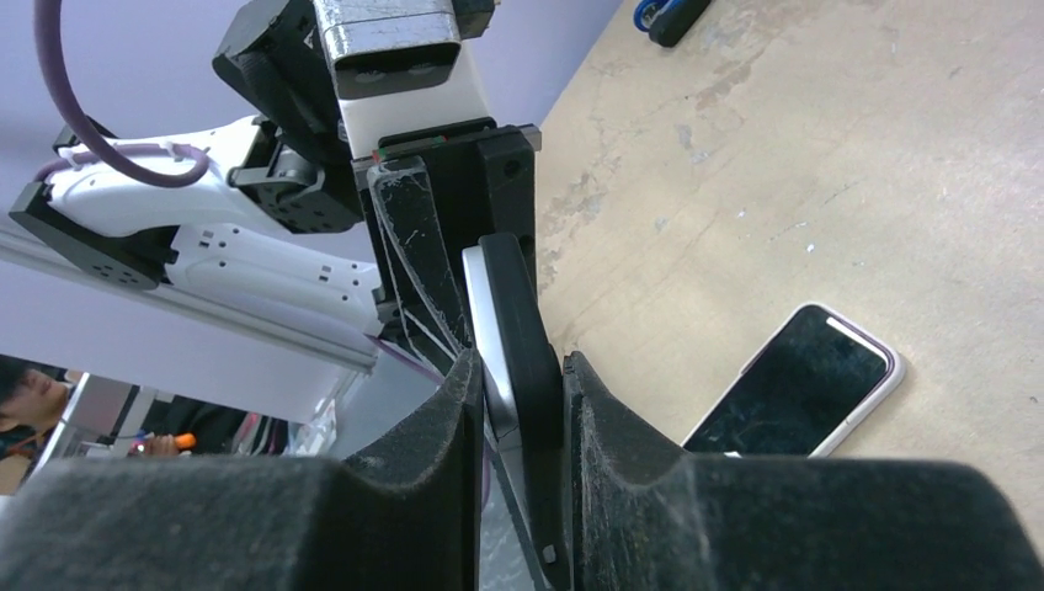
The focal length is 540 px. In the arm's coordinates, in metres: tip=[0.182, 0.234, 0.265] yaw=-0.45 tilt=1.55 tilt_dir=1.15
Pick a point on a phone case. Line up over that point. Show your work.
Phone case: pixel (893, 360)
Spot straight below the gripper: (526, 358)
Error right in the picture: about 0.031 m
Error up in the picture: about 0.073 m
Picture right, in the arm's axes = (cos(yaw), sin(yaw)) = (cos(-0.45), sin(-0.45)) = (0.900, -0.435)
Picture up, in the arm's axes = (-sin(yaw), cos(yaw)) = (0.435, 0.900)
Move = error right * picture right + error up * picture up = 0.031 * (0.900, -0.435) + 0.073 * (0.435, 0.900) = (0.060, 0.052) m
Goal = tip + move = (0.182, 0.234) + (0.060, 0.052) = (0.242, 0.286) m
Length of the move = sqrt(0.060^2 + 0.052^2) = 0.079 m
Already lined up (within 0.02 m)? 0.079 >= 0.02, so no
